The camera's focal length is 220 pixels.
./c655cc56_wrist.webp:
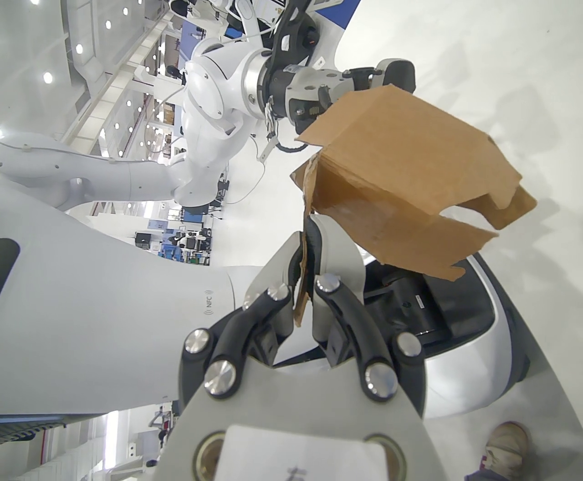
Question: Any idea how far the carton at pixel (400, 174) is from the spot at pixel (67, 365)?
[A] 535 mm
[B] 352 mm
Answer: B

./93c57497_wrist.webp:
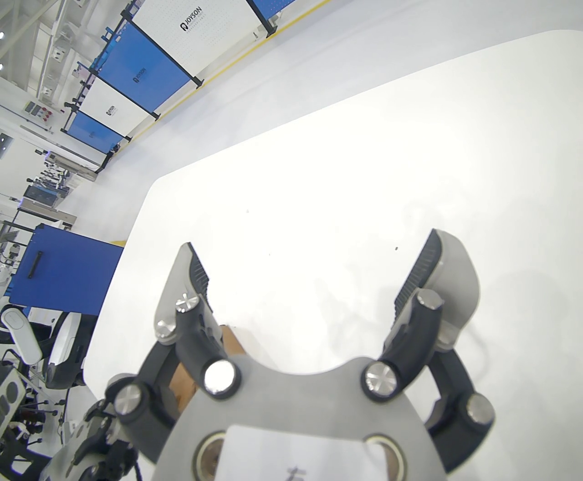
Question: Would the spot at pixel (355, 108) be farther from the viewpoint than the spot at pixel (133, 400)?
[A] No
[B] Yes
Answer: B

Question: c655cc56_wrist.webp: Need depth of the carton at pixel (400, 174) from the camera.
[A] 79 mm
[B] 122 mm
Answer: B

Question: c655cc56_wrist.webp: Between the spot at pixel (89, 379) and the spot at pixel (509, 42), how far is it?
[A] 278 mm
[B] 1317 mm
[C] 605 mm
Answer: C

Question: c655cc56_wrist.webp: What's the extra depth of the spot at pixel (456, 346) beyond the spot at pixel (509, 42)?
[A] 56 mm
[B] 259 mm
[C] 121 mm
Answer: B

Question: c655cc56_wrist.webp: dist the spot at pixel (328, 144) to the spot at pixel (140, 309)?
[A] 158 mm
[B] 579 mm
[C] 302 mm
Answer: C

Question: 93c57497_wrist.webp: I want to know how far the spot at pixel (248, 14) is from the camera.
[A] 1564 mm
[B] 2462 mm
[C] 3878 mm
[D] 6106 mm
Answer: B

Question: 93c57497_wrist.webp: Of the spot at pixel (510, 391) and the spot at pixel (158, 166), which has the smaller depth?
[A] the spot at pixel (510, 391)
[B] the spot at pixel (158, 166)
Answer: A

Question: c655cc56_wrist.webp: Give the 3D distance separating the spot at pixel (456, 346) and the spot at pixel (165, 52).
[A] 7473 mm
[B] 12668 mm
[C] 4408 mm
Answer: A

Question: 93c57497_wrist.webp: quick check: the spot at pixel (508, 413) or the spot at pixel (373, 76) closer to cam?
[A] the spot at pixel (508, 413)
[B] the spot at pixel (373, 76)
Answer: A

